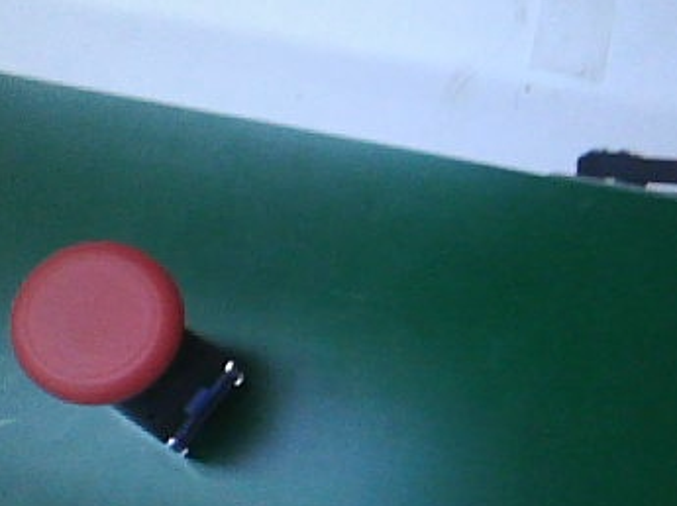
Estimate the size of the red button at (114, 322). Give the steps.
True span ~ 3.6 cm
Endpoints: (12, 322), (183, 322)
Span in pixels = 183 - 12 = 171 px
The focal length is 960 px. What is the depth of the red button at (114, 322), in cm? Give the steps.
Distance = focal length * true span / span in pixels = 960 * 3.6 / 171 = 20.2 cm
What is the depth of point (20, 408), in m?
0.283
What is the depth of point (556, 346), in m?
0.287
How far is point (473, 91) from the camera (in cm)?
38.5
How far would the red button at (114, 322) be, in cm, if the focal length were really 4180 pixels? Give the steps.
Distance = focal length * true span / span in pixels = 4180 * 3.6 / 171 = 88.0 cm
